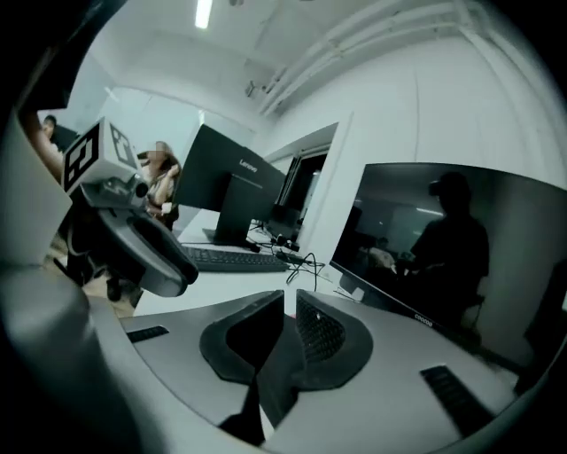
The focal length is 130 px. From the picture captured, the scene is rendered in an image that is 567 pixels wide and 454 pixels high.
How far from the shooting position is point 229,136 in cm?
226.2

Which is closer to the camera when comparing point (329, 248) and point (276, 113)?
point (329, 248)

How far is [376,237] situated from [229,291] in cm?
39.9

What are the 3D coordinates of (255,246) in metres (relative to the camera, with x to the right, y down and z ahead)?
(-0.144, 0.099, 0.602)

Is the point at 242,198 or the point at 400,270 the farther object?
the point at 242,198

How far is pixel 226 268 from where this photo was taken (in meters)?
0.363

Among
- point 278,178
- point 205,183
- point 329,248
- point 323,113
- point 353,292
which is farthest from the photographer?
point 323,113

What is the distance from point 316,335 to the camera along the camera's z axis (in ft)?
0.259

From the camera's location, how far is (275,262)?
0.513 meters

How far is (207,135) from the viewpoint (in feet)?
1.372

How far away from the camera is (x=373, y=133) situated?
0.606 meters

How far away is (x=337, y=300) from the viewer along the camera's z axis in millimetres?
86

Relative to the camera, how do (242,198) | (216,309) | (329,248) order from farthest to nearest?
(329,248) → (242,198) → (216,309)

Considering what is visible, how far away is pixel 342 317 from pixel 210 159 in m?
0.616

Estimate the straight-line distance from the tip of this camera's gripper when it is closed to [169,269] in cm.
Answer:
9.6

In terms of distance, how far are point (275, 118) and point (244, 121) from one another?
0.665 metres

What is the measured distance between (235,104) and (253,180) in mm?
2748

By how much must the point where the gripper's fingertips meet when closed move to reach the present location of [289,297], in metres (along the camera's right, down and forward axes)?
(0.013, 0.150, 0.245)

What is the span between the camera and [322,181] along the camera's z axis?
0.844 metres

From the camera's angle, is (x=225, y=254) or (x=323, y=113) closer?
(x=225, y=254)

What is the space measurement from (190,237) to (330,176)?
32.62 inches

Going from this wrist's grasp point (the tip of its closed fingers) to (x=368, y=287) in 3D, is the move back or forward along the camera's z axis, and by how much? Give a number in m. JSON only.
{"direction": "forward", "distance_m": 0.197}

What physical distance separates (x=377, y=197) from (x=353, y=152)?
0.543 m

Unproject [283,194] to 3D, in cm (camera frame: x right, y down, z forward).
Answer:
(-3.9, -38.1, 163.4)

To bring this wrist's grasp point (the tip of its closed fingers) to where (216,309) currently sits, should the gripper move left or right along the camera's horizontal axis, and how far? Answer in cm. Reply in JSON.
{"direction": "left", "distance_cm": 3.4}

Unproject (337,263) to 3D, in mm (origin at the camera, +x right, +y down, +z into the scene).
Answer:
(159, 122, 405)

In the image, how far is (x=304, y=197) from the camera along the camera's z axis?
1.496m
